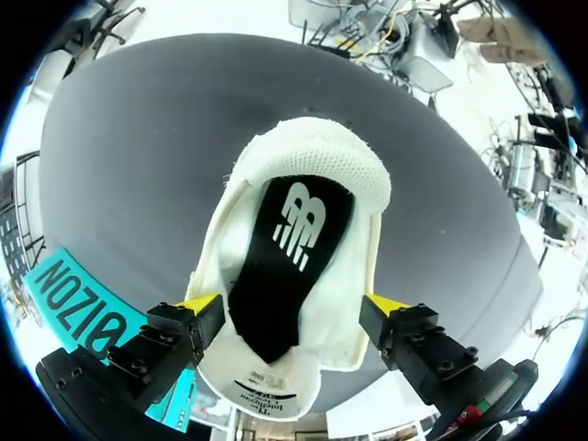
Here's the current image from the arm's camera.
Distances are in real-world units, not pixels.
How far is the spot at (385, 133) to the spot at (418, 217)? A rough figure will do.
9 centimetres
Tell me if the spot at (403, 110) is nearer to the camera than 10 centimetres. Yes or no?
No
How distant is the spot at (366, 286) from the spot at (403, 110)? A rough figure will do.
16 centimetres
